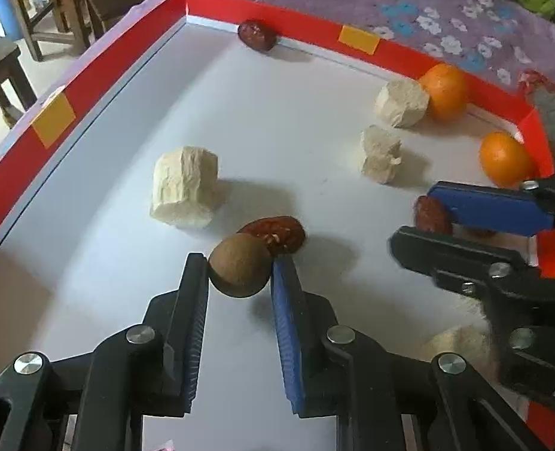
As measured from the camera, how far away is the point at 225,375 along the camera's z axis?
0.420 ft

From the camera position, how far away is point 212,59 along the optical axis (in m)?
0.21

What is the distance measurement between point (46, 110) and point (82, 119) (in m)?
0.03

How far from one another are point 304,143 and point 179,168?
0.07 meters

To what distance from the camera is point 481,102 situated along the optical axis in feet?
0.69

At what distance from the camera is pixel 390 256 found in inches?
6.31

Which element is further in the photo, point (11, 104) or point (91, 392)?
point (11, 104)

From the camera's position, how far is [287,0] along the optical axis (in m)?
0.26

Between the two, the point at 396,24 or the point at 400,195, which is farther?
the point at 396,24

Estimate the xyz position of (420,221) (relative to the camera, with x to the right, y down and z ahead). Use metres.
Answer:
(0.060, 0.000, 0.147)

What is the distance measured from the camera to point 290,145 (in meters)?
0.18

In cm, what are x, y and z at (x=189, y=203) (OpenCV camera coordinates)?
(-3.2, -0.8, 13.1)

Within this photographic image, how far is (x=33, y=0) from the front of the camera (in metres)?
1.19

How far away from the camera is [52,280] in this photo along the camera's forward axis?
0.13 meters

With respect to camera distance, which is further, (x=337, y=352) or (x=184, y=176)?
(x=184, y=176)

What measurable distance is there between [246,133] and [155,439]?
146 mm

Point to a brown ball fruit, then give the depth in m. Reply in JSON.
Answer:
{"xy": [240, 267], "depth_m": 0.114}

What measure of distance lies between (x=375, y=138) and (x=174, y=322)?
0.13m
